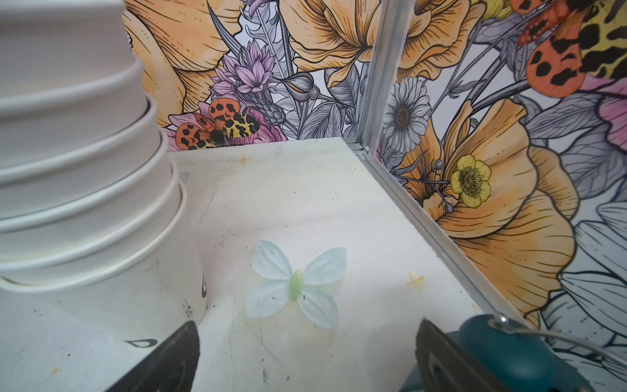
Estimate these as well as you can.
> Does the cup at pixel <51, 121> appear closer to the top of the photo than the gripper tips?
Yes.
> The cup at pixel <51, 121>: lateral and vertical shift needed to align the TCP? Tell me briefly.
Roughly 90 millimeters left and 78 millimeters up.
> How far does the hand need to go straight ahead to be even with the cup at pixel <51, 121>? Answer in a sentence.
I'd say 17 millimeters.
